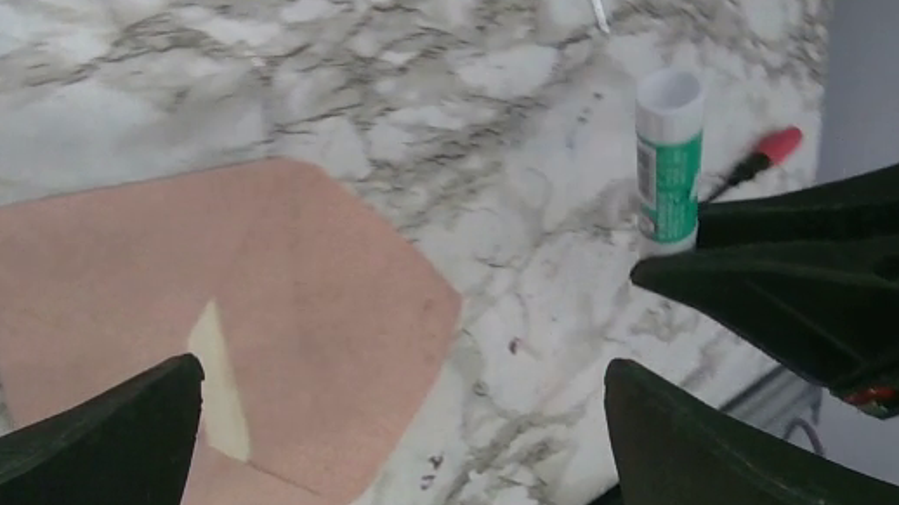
How far is it from the fingertips to the marble? Give it in mm.
162 mm.
How far is it from the fingertips to the small white cap @ <667, 96>? Give it in mm.
123 mm.
